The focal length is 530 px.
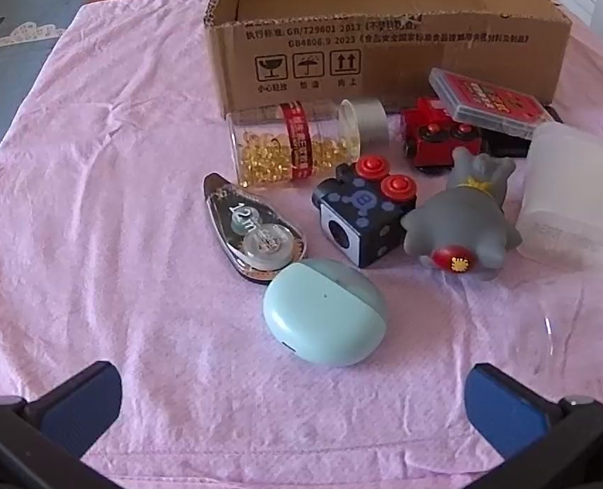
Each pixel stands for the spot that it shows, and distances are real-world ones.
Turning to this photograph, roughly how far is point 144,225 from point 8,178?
0.423 feet

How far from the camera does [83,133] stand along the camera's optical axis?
36.5 cm

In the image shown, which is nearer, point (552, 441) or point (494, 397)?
point (552, 441)

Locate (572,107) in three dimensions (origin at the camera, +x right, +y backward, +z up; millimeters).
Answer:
(221, -379, 111)

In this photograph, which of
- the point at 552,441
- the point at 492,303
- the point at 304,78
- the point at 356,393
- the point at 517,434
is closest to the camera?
the point at 552,441

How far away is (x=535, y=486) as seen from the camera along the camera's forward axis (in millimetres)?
66

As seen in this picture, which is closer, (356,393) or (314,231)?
(356,393)

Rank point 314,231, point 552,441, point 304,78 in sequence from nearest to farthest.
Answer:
point 552,441
point 314,231
point 304,78

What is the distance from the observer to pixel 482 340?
247 millimetres

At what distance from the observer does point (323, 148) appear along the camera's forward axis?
299mm

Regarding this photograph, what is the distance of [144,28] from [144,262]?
0.986 ft

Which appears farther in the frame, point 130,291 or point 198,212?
point 198,212

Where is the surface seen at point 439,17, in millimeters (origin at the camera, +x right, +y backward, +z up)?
(89, -308, 145)

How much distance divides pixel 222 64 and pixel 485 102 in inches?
6.70

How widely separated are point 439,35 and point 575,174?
12.7cm

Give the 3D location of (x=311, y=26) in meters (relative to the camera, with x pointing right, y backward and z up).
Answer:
(0.006, -0.309, 0.136)

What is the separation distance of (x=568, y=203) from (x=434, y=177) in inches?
3.64

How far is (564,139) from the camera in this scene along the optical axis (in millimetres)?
284

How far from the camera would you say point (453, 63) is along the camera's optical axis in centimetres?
33.4

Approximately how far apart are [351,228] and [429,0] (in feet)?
1.087

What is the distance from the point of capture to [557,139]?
0.286m

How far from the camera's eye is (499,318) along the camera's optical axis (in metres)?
0.255

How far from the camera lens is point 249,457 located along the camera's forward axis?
0.211 meters
